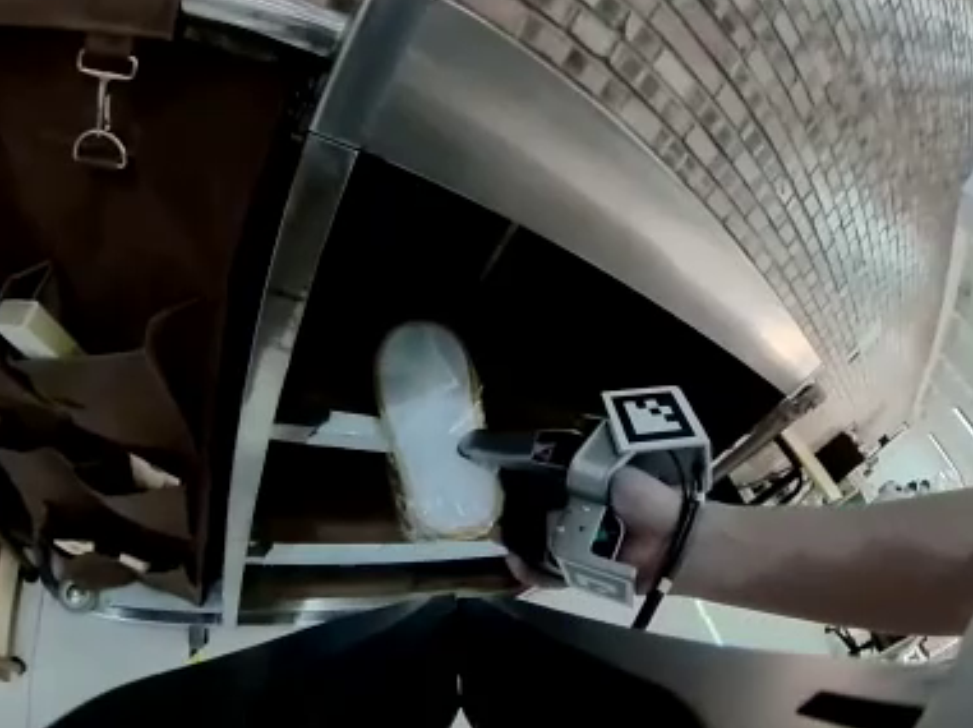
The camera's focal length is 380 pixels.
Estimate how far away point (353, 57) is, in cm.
12.6
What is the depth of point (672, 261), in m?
0.255
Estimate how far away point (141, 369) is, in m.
0.183
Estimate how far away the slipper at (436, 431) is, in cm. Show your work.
True size ≈ 9.1 cm
Edge pixels: (385, 442), (483, 422)
Size in pixels = √((483 - 385)² + (442 - 422)²) = 100 px
Distance from the camera = focal length · true size / size in pixels = 380 · 9.1 / 100 = 34.6 cm
